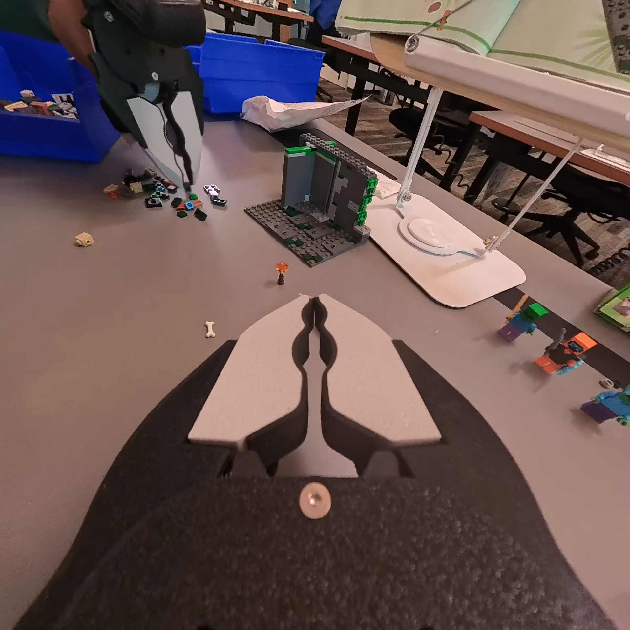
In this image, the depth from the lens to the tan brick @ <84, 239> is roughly 0.25 m.
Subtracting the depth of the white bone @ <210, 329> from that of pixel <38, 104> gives 0.18 m.
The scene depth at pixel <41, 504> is 0.13 m.
